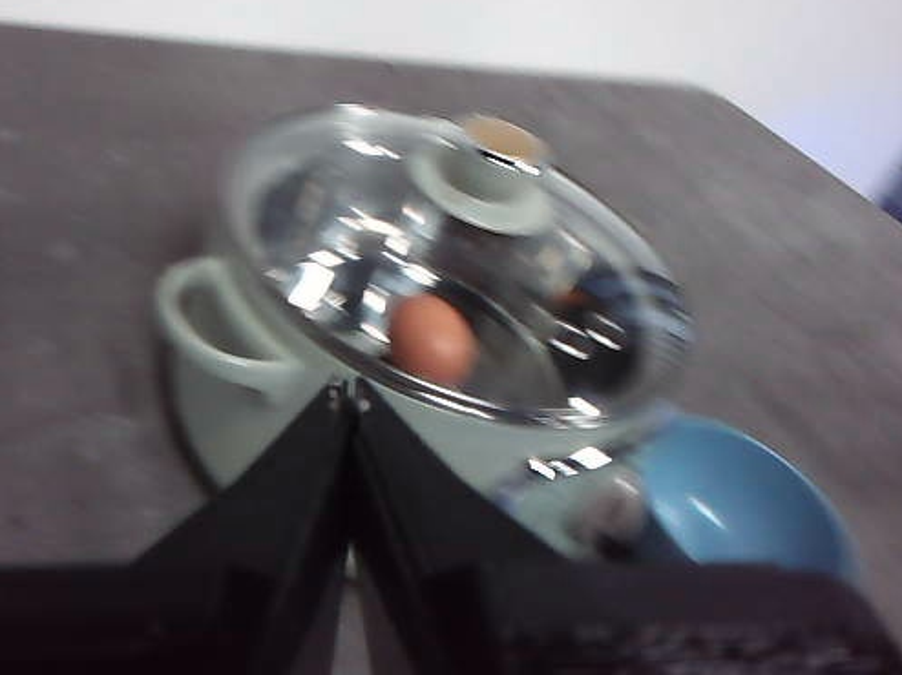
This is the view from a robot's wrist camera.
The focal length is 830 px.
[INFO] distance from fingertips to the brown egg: 31.2cm
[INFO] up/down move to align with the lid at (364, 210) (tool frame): 8.5cm down
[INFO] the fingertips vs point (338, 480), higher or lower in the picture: higher
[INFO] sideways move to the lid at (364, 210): 1.0cm to the right
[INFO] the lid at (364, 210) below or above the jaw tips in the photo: above
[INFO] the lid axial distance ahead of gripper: 35.0cm
